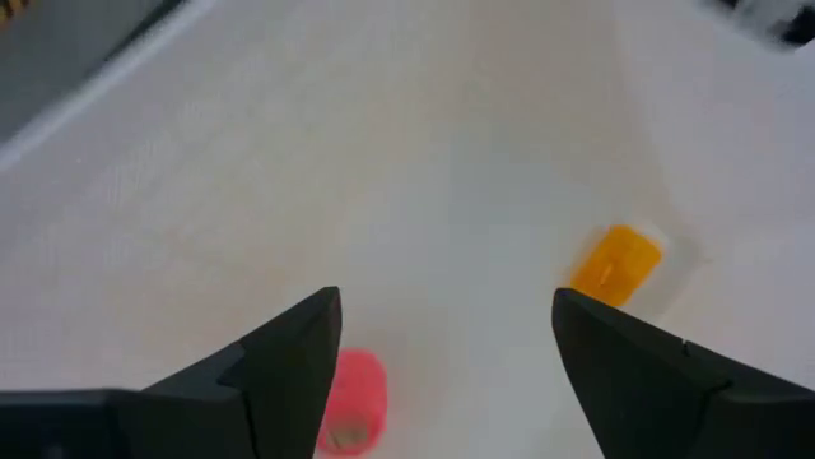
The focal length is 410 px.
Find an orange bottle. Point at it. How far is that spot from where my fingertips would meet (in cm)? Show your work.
Where the fingertips would meet: pixel (449, 306), depth ≈ 11.0 cm
Orange bottle: pixel (614, 263), depth ≈ 35.5 cm
Ahead = object depth − fingertip depth = 35.5 − 11.0 = 24.5 cm
Right of the fingertips ≈ 16.6 cm
Down from the fingertips ≈ 0.6 cm
Total distance = √(ahead² + right² + down²) = √(24.5² + 16.6² + 0.6²) = 29.6 cm
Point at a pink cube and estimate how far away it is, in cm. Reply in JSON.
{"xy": [350, 398], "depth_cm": 32.7}
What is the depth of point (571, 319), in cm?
9.5
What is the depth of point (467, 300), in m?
0.362
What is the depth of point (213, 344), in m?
0.311
